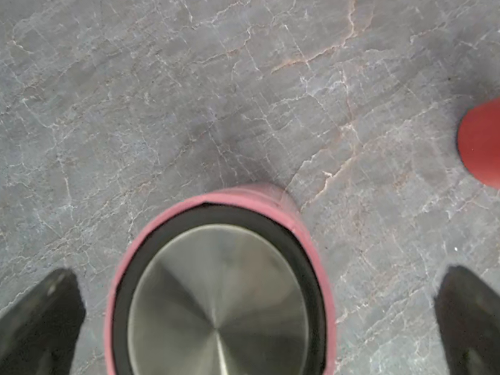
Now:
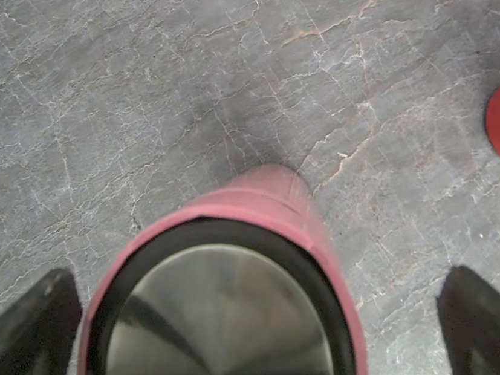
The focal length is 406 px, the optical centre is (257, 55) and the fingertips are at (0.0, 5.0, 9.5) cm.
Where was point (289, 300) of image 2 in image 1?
[275, 268]
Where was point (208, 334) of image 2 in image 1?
[210, 295]
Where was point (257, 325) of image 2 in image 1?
[249, 288]
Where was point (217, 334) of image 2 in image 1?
[217, 294]
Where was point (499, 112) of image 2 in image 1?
[468, 133]
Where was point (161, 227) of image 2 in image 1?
[173, 211]
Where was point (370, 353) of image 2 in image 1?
[353, 360]
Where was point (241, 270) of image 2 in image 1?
[238, 245]
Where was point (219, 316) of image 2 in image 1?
[219, 280]
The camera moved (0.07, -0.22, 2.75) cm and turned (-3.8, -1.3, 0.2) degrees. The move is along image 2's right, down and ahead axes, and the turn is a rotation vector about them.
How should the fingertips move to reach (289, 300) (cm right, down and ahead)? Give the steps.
Same point in image 1: (275, 268)
Lens distortion: small
Without the rotation = (275, 268) rotated by (3.8, 1.3, -0.2) degrees = (284, 235)
Shift in y = 235 − 300 = -65 px
Pixels from centre = 235 − 55 = 180 px
Depth = (focal length × move down − pixels from centre × move ahead) ÷ shift = (406 × (-0.22) − 180 × 2.75) ÷ (-65) = (-89.32 − 495) ÷ (-65) = -584.32 ÷ (-65) = 9.0 cm
Right of the camera ≈ 0.7 cm
Down from the camera ≈ 5.1 cm
From the fingertips = (right, down, depth) − fingertips = (0.7, 5.1, 9.0) − (0.0, 5.0, 9.5) = (0.7, 0.1, -0.5) cm
Between the fingers? yes
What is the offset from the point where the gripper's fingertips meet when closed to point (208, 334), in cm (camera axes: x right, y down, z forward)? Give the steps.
Same point in image 1: (210, 295)
Lens distortion: small
Without the rotation = (210, 295) rotated by (3.8, 1.3, -0.2) degrees = (222, 260)
Shift in y = 260 − 334 = -74 px
Pixels from centre = 260 − 55 = 205 px
Depth = (focal length × move down − pixels from centre × move ahead) ÷ shift = (406 × (-0.22) − 205 × 2.75) ÷ (-74) = (-89.32 − 563.75) ÷ (-74) = -653.07 ÷ (-74) = 8.8 cm
Right of the camera ≈ -1.1 cm
Down from the camera ≈ 5.7 cm
From the fingertips = (right, down, depth) − fingertips = (-1.1, 5.7, 8.8) − (0.0, 5.0, 9.5) = (-1.1, 0.7, -0.7) cm
Between the fingers? yes
